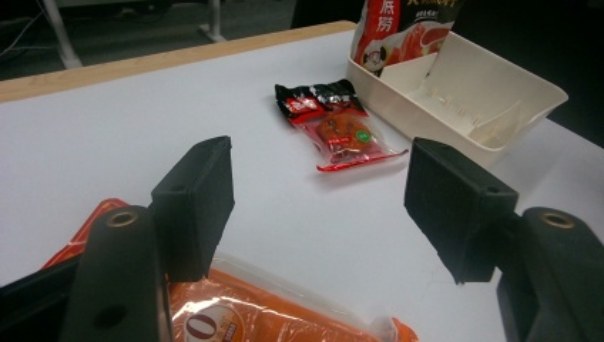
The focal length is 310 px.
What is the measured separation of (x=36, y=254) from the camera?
0.217 metres

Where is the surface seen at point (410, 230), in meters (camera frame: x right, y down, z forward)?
(0.104, 0.056, 0.295)

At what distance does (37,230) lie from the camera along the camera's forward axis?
229 mm

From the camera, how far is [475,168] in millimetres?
83

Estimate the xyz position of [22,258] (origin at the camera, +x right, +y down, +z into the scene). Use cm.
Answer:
(-19.5, 6.1, 21.3)

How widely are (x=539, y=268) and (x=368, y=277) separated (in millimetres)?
208

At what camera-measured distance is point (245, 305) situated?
20.3 centimetres

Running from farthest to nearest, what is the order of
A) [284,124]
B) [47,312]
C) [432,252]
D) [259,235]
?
[284,124], [432,252], [259,235], [47,312]

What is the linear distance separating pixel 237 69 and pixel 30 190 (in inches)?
10.93

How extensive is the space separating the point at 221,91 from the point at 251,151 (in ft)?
0.371

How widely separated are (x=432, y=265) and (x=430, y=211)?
0.686ft

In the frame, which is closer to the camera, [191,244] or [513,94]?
[191,244]

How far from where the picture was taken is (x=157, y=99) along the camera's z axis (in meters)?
0.360

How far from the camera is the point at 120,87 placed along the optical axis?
1.184 ft

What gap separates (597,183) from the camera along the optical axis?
40.6 cm

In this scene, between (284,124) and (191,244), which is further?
(284,124)

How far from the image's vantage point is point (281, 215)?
0.280 metres
